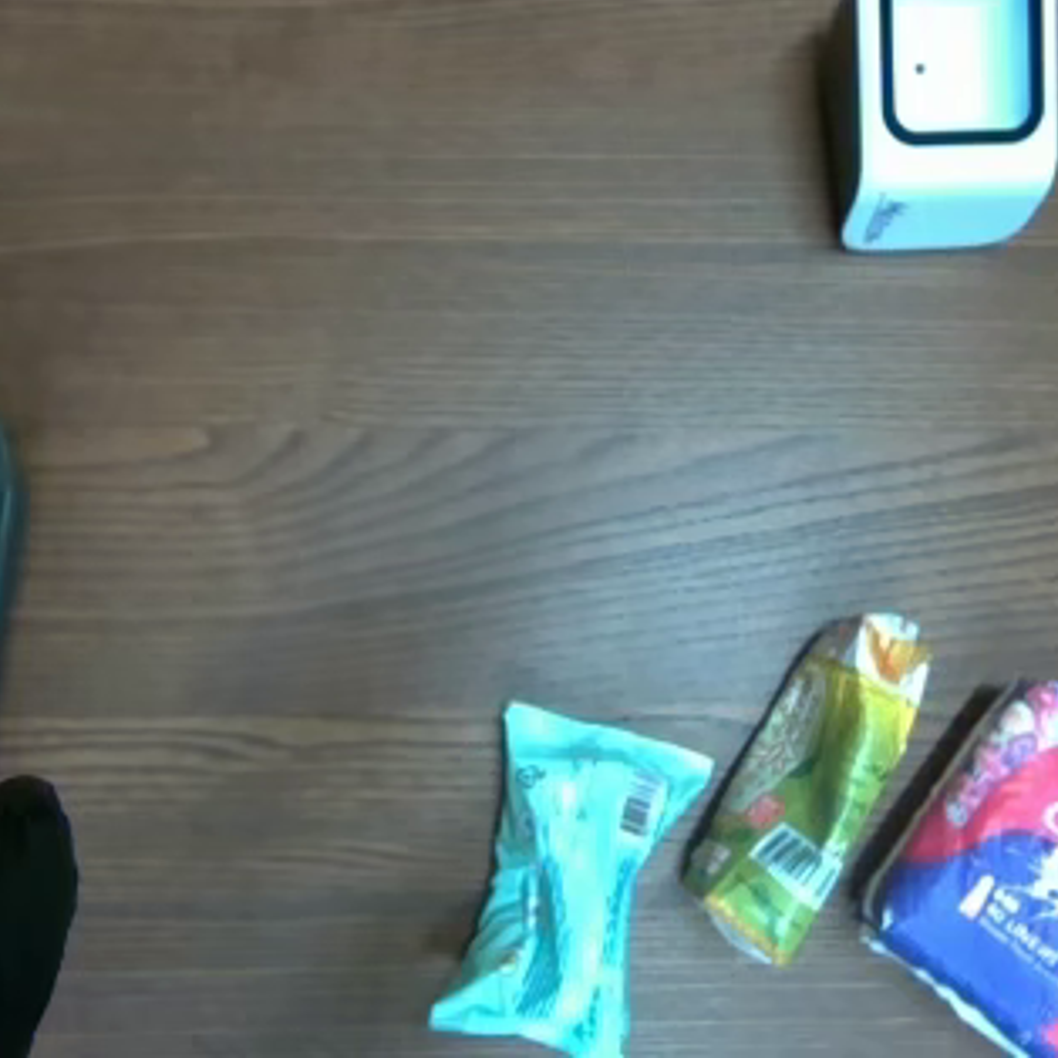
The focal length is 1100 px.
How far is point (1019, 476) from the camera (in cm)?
50.7
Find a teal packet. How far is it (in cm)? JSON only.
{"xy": [604, 786], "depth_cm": 43.1}
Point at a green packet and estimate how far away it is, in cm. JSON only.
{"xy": [830, 742], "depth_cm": 42.3}
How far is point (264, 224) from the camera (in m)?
0.501
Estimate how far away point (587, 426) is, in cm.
49.4
